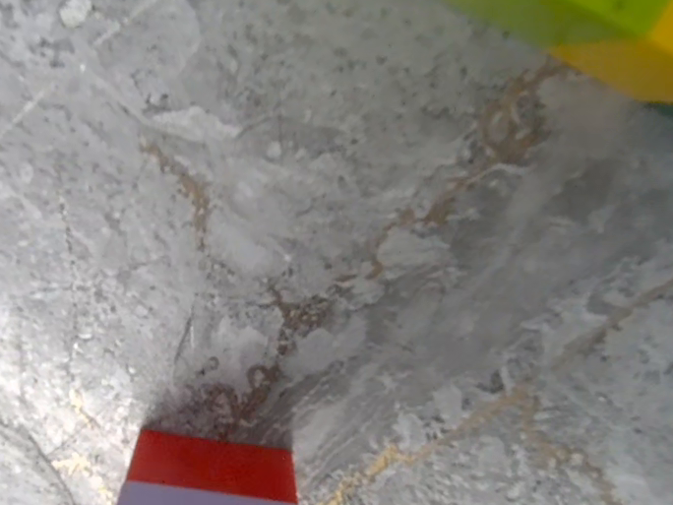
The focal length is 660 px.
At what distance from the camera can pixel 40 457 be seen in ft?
0.41

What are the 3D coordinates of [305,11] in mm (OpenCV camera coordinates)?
(-6, -36, 115)

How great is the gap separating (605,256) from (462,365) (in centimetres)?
3.0

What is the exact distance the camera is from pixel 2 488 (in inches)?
4.87

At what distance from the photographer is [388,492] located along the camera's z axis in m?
0.14

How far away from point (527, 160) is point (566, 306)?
26 mm

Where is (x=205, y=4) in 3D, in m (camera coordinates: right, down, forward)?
(-0.022, -0.037, 0.113)

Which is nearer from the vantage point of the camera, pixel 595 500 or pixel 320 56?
pixel 320 56

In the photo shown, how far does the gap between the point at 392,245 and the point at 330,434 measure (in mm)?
37

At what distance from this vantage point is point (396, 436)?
133mm

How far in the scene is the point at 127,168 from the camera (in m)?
0.12

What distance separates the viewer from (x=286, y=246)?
12.2cm

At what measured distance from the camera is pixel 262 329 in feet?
0.41

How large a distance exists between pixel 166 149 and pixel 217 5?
0.90 inches

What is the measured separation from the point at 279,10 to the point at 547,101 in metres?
0.05

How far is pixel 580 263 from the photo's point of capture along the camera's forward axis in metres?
0.13

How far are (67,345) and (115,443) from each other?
0.02 metres

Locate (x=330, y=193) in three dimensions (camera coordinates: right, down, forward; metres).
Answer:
(-0.002, -0.009, 0.122)

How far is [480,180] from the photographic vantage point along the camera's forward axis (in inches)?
4.93

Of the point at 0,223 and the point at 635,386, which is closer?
the point at 0,223

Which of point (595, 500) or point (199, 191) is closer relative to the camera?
point (199, 191)
